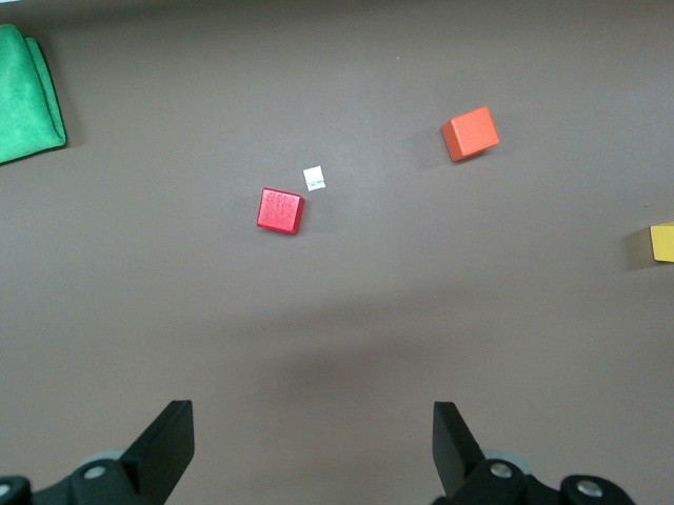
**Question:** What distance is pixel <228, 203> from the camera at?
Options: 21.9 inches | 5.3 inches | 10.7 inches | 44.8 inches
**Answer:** 21.9 inches

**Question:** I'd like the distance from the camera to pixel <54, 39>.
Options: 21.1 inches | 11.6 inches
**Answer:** 21.1 inches

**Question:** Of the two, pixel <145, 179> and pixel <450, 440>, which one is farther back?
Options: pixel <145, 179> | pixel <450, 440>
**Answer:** pixel <145, 179>

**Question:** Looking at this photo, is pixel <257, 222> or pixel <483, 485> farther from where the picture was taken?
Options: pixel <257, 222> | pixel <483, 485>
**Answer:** pixel <257, 222>

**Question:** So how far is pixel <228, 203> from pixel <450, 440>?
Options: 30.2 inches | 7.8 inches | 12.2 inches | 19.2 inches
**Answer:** 19.2 inches

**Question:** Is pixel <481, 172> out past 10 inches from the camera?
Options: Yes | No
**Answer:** Yes

